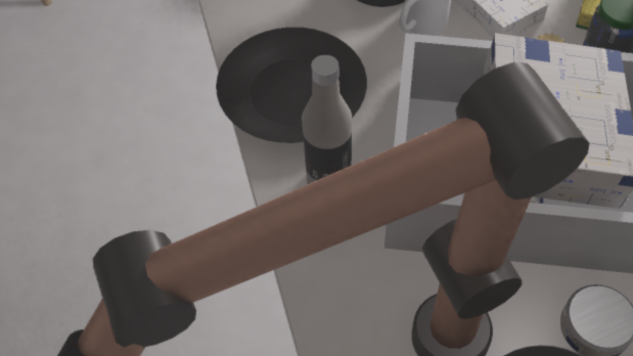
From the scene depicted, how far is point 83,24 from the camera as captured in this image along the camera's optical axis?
235.5 cm

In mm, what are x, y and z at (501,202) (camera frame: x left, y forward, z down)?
(-148, 614, 19)

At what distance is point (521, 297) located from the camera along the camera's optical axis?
94.2 cm

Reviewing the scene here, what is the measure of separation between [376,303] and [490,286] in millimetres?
253

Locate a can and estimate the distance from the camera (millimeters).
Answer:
[598,322], 883 millimeters

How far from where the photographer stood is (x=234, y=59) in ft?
3.747

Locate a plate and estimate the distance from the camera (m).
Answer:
(282,81), 1.138 m

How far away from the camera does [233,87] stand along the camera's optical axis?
1.122 metres

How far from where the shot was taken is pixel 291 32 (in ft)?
3.829

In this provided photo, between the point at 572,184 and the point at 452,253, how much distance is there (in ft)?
0.748

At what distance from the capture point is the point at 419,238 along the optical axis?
0.954 metres

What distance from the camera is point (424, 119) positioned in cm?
109.4

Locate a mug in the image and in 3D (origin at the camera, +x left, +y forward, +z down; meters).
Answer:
(424,3), at (-0.159, 1.133, -0.256)

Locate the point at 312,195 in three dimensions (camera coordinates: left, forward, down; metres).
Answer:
(0.003, 0.612, 0.014)

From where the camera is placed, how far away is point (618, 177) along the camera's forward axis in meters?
0.847

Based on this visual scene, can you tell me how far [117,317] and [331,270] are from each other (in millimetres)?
370
